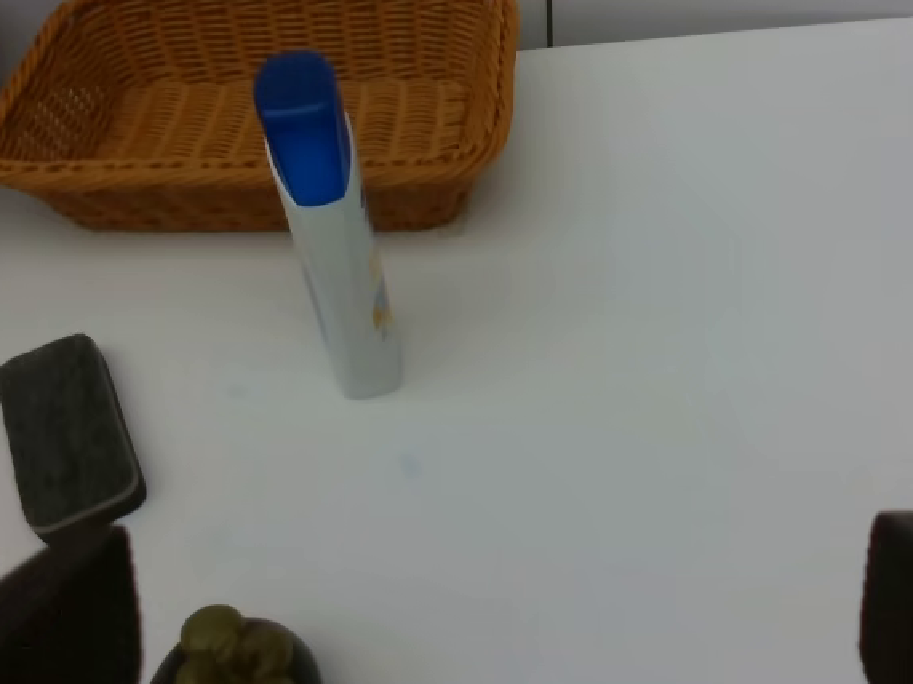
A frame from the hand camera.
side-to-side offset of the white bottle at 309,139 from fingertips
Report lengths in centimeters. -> left: 5.5 cm
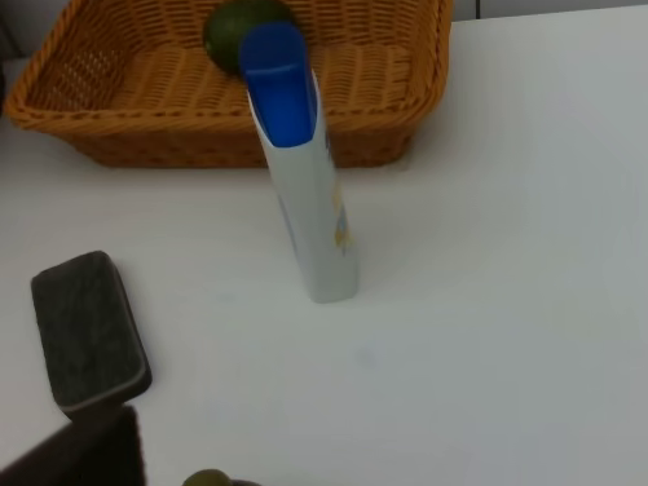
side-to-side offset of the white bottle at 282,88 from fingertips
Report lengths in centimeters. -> left: 5.5 cm
